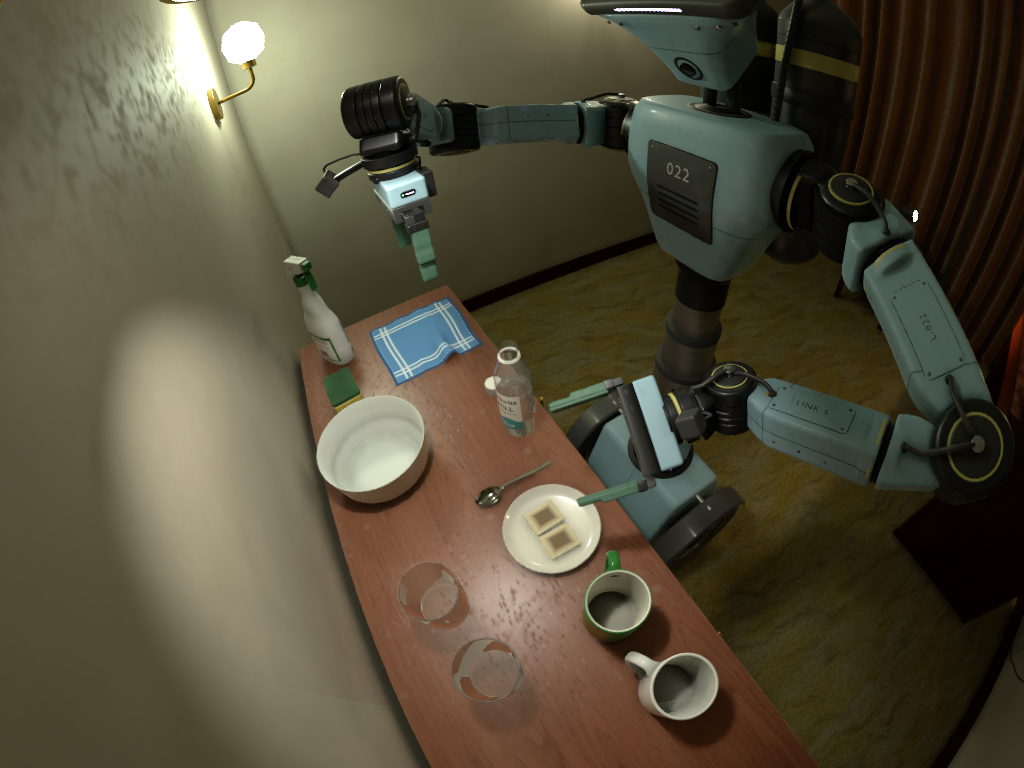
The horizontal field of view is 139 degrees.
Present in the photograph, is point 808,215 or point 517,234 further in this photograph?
point 517,234

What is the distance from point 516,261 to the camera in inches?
87.85

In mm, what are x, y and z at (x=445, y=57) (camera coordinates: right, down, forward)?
(-274, -1344, 1356)

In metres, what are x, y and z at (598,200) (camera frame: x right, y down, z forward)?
(0.492, -1.044, 2.208)

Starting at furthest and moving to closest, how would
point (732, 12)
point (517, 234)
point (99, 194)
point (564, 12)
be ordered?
point (517, 234) > point (564, 12) > point (732, 12) > point (99, 194)

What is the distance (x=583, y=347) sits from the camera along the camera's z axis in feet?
6.589

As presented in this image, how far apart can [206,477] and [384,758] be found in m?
0.360

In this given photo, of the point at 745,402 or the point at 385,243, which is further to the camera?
the point at 385,243

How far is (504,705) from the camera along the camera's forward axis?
43.0cm

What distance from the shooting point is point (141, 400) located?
0.258 metres

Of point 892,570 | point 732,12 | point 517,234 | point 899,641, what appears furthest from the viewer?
point 517,234

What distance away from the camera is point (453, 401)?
792mm

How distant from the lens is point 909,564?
3.329 feet

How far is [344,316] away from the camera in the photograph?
1939 millimetres

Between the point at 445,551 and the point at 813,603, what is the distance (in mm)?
1327

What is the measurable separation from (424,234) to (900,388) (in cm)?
244.3

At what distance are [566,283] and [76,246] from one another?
233.9cm

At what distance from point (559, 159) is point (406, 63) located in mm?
919

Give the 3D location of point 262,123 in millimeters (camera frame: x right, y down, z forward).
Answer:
(-954, -996, 1196)

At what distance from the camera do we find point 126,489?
0.653 feet

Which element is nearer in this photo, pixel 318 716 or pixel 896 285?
pixel 318 716

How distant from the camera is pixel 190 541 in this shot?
0.827 feet

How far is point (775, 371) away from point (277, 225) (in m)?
2.315
